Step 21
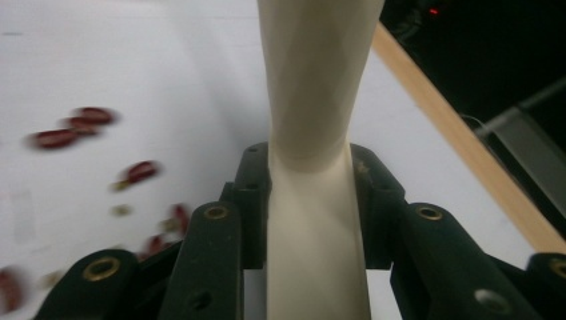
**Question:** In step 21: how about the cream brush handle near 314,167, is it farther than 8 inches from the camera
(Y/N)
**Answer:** N.

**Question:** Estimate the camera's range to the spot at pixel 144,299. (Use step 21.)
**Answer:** 2.4 inches.

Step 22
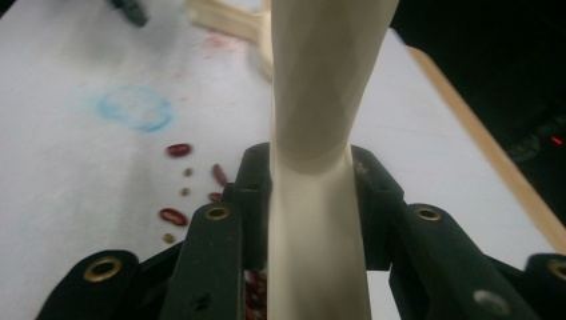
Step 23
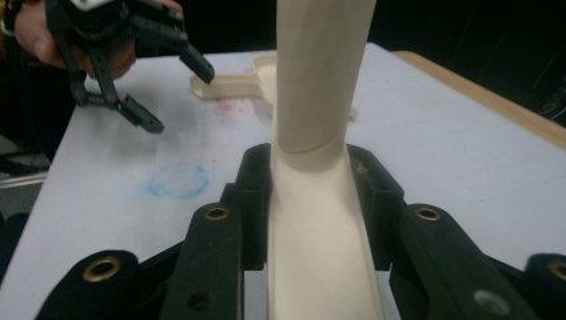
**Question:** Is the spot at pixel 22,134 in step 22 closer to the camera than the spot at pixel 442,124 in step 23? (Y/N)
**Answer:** Y.

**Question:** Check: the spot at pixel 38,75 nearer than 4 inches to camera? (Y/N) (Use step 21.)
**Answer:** N.

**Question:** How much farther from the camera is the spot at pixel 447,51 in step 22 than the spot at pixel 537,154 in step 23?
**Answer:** 36.6 inches.

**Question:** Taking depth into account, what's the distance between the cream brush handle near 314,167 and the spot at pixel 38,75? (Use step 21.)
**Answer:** 5.6 inches.

